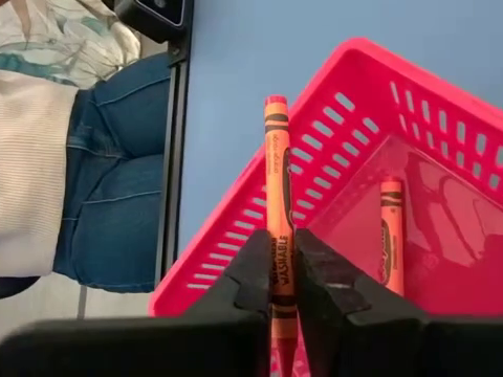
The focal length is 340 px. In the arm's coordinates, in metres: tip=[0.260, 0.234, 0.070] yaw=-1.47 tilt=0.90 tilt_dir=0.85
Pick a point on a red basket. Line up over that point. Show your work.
Red basket: at (465, 136)
Where the gripper would land: (370, 255)
Error right in the picture: about 0.050 m
Error up in the picture: about 0.034 m
Picture right, in the arm's axes = (cos(yaw), sin(yaw)) = (cos(-1.47), sin(-1.47)) = (0.101, -0.995)
Picture up, in the arm's axes = (-sin(yaw), cos(yaw)) = (0.995, 0.101)
Move = error right * picture right + error up * picture up = 0.050 * (0.101, -0.995) + 0.034 * (0.995, 0.101) = (0.039, -0.046) m
Target = tip + move = (0.260, 0.234) + (0.039, -0.046) = (0.299, 0.188) m
Length of the move = sqrt(0.039^2 + (-0.046)^2) = 0.060 m
Already lined up (within 0.02 m)? 0.060 >= 0.02, so no
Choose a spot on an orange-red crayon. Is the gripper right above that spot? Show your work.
Orange-red crayon: at (279, 178)
Where the gripper would land: (370, 255)
Error right in the picture: about 0.006 m, ignoring height (the point only appears left of the landing spot because of the viewpoint)
Error up in the picture: about 0.019 m
Picture right, in the arm's axes = (cos(yaw), sin(yaw)) = (cos(-1.47), sin(-1.47)) = (0.101, -0.995)
Picture up, in the arm's axes = (-sin(yaw), cos(yaw)) = (0.995, 0.101)
Move = error right * picture right + error up * picture up = 0.006 * (0.101, -0.995) + 0.019 * (0.995, 0.101) = (0.020, -0.004) m
Target = tip + move = (0.260, 0.234) + (0.020, -0.004) = (0.280, 0.230) m
Length of the move = sqrt(0.020^2 + (-0.004)^2) = 0.02040 m
Lined up (within 0.02 m)? 0.02040 >= 0.02, so no
